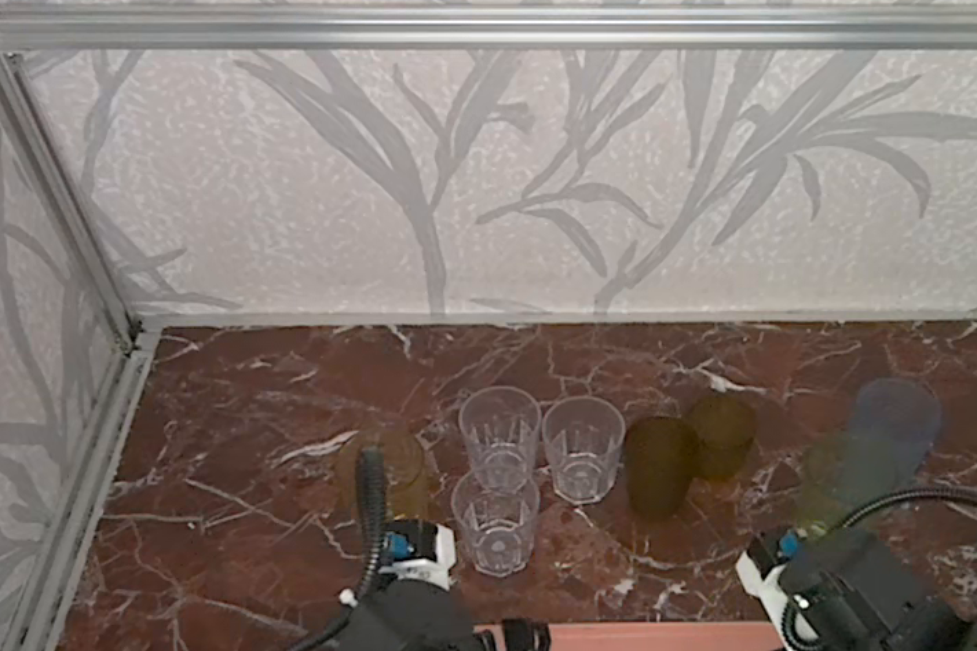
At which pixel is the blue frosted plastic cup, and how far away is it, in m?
(893, 425), 1.007 m
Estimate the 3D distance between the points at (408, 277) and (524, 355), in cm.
17.4
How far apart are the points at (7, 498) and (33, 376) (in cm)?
14.2
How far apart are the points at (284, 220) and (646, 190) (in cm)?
41.8
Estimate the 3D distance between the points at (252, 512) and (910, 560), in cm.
68.6
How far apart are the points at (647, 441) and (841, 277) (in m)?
0.39
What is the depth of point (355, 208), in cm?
116.3
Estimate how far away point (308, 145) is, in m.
1.10
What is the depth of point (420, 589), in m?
0.61
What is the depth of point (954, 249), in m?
1.22
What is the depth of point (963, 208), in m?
1.17
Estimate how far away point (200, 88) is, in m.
1.04
